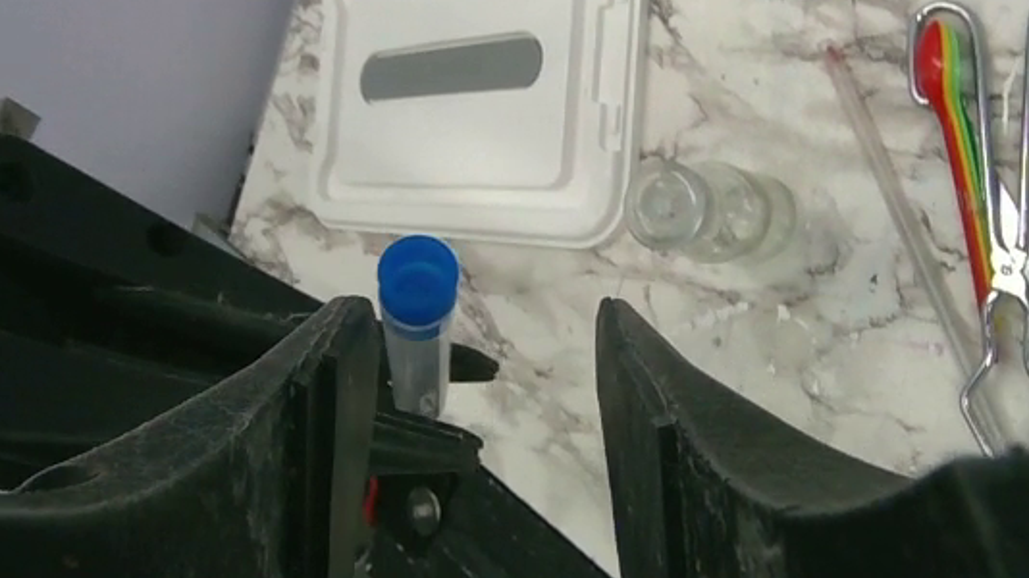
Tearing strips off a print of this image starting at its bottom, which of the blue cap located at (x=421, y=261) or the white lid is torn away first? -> The blue cap.
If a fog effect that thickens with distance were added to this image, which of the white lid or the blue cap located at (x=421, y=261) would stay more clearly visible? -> The blue cap.
